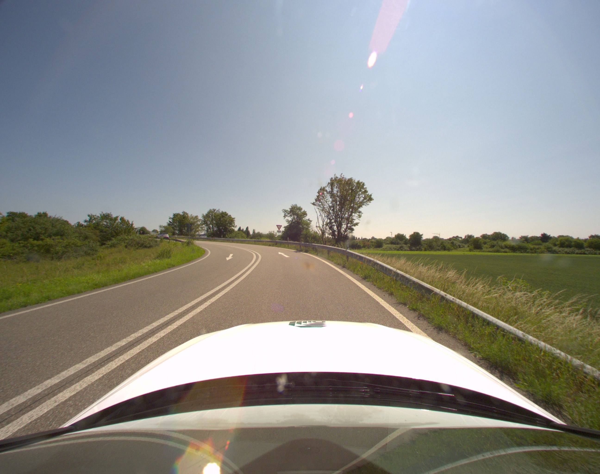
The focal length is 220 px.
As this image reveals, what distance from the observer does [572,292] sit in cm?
1432

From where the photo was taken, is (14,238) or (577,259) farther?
(577,259)

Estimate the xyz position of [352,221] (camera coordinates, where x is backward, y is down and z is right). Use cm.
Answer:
(-2443, -155, 529)

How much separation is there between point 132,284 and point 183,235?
66.7 metres

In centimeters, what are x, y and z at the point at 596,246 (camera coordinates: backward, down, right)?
(-7539, 367, 9817)

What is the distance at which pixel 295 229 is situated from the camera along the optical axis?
108ft

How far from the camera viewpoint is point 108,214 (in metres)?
43.7

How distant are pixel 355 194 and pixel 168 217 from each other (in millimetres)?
63699

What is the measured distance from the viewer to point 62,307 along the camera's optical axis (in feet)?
17.4

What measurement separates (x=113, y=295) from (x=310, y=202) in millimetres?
19695

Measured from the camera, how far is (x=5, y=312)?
16.6 feet

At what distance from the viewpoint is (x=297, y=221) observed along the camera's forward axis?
109 ft

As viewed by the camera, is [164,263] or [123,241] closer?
[164,263]

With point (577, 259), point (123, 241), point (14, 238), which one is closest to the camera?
point (14, 238)

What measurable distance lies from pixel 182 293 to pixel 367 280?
5.55 meters

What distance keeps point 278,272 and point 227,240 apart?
40702 mm

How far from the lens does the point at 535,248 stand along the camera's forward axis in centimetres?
7992

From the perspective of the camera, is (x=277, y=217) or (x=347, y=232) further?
(x=277, y=217)

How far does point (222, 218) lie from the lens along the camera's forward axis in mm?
56019

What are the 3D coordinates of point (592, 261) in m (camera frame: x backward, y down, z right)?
(-37.18, 4.28, 47.78)

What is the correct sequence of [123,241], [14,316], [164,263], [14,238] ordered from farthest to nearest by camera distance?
[123,241] > [14,238] > [164,263] > [14,316]

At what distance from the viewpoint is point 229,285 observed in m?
7.07

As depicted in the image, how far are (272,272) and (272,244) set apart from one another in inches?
869
